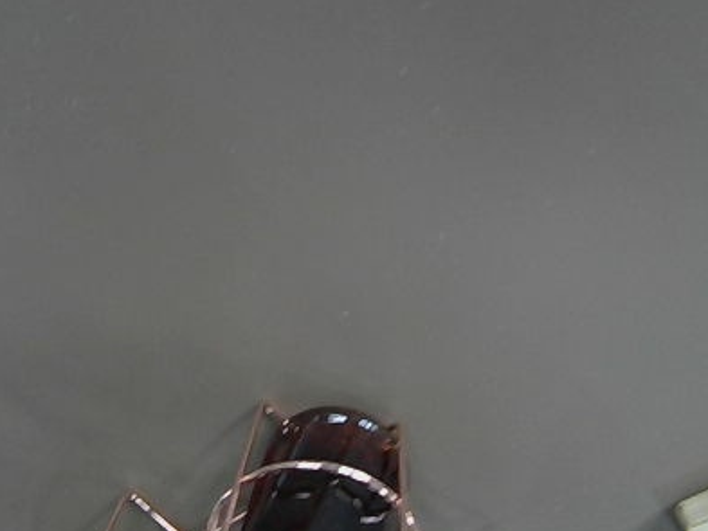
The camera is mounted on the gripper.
(1) Determine whether the point at x=415, y=209 is located at a distance greater than 200 millimetres from the camera.
Solution: yes
(2) Does the point at x=622, y=351 lie beyond 730 millimetres of the camera?
Solution: no
(3) please estimate depth for the point at x=269, y=135
I need it in mm.
Solution: approximately 313 millimetres
